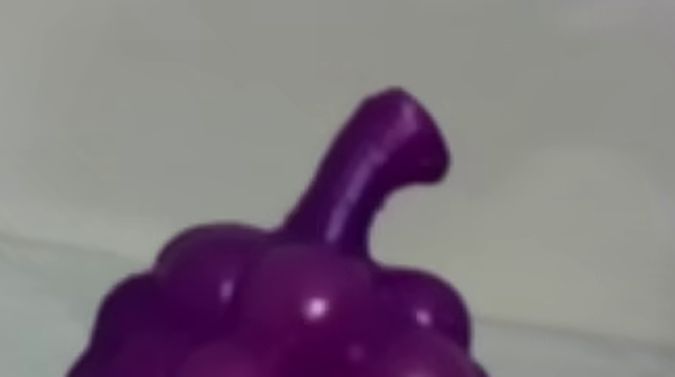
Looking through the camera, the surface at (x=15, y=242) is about 0.485 m away.
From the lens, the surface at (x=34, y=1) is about 0.419 m away.
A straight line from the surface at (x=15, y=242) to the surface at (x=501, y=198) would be 0.301 m long.
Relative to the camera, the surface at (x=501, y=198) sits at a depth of 0.469 m.
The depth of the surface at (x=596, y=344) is 0.520 m.
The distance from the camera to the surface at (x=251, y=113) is 0.450 m.
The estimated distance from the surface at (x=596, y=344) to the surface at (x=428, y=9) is 0.257 m.
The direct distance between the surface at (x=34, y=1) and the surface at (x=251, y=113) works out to 0.138 m.
